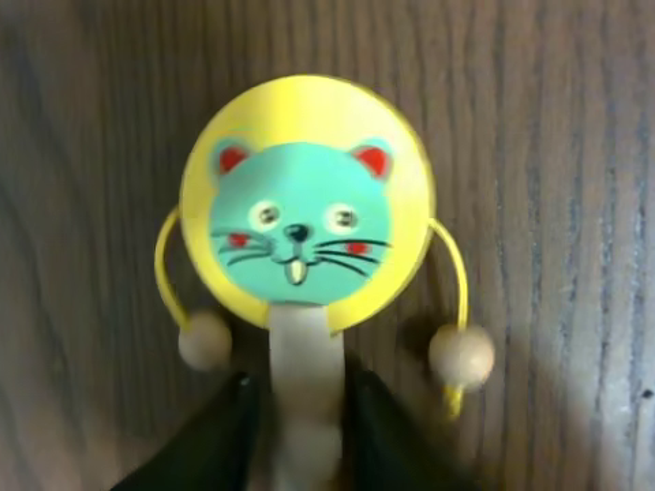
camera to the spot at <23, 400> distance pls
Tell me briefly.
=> Roughly 125 millimeters.
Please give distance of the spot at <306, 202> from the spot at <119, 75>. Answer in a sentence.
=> My estimate is 64 millimeters.
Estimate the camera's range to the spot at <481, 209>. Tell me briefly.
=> Depth: 91 millimeters.
